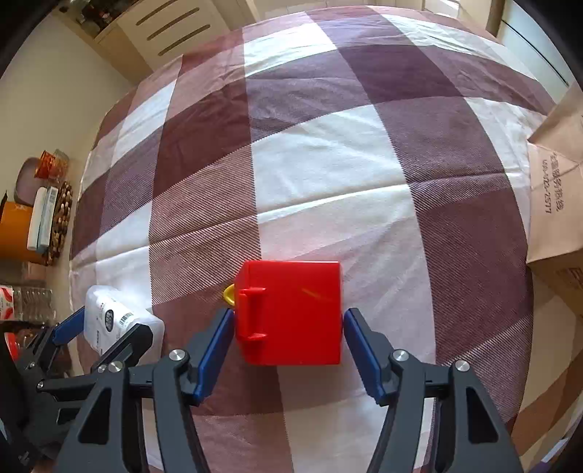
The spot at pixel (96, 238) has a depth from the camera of 203 millimetres.
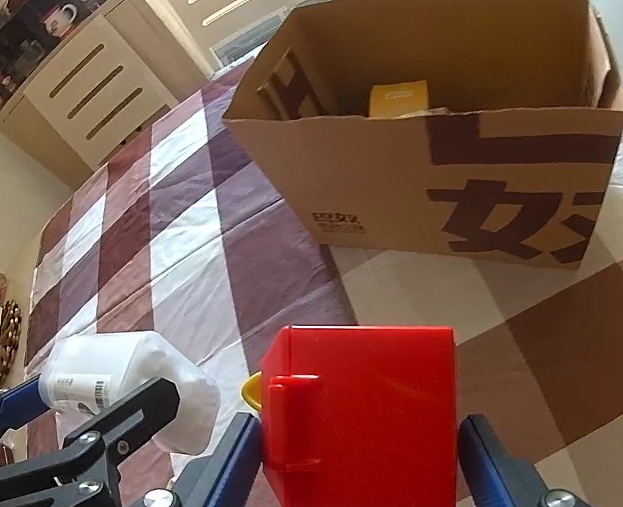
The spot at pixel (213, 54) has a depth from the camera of 1330 millimetres.
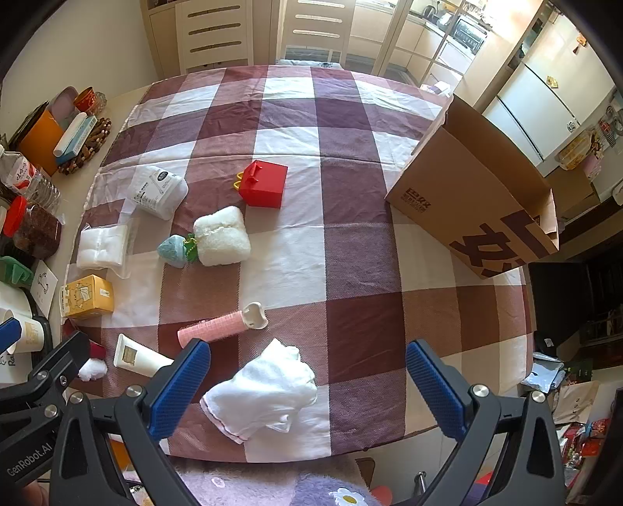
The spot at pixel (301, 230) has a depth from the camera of 312 millimetres.
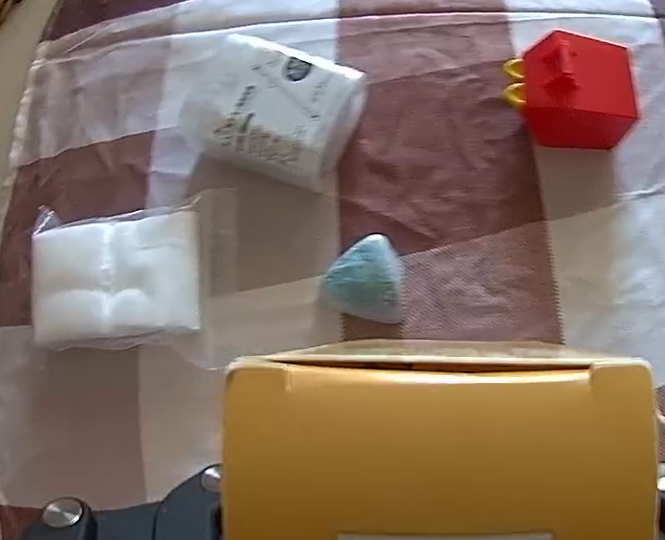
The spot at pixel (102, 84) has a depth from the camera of 318 millimetres.
